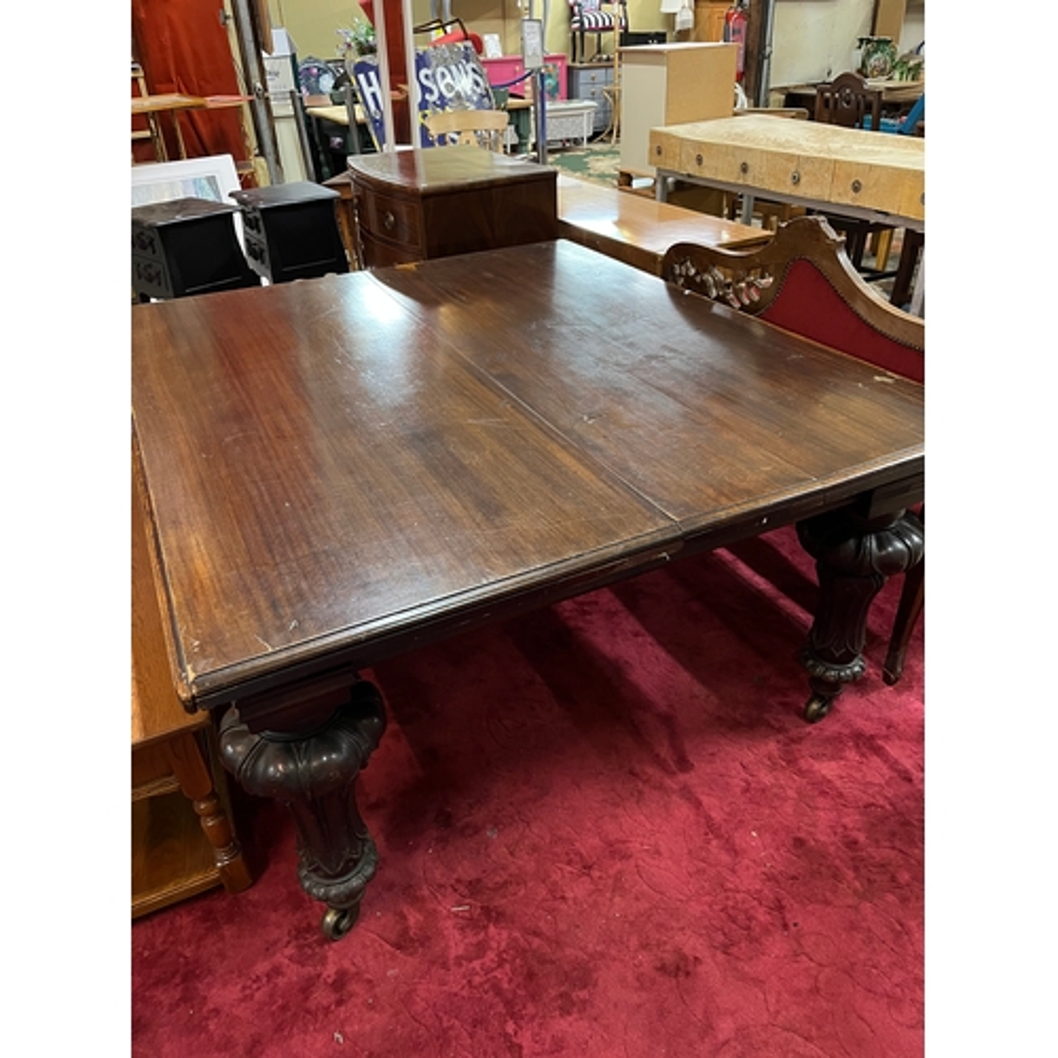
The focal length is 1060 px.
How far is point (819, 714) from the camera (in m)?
3.008
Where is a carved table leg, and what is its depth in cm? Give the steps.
Location: (318, 794)
Endpoints: (303, 731), (348, 932)
Apparent span = √((348 − 303)² + (932 − 731)²) = 206 px
Real span ≈ 42.0 cm
Distance from the camera = focal length × real span / apparent span = 1060 × 42.0 / 206 = 216.1 cm
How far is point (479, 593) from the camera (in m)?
1.949
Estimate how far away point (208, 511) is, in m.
2.186
